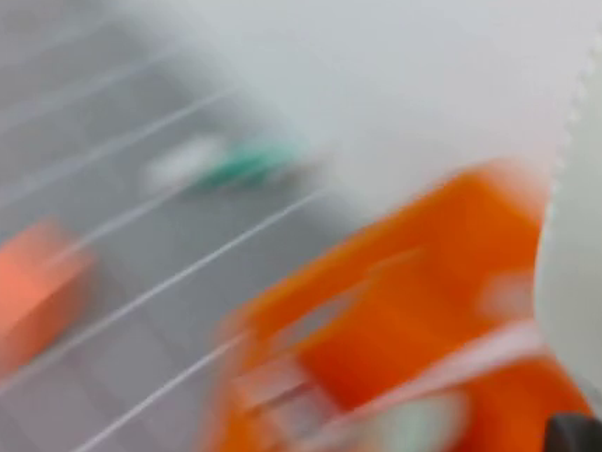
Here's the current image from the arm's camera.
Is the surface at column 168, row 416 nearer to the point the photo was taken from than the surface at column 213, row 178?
Yes
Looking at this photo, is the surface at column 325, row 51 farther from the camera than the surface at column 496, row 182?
Yes
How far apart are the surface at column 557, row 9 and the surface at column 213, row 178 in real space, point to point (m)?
0.202 m
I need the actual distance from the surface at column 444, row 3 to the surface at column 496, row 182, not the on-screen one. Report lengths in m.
0.091 m
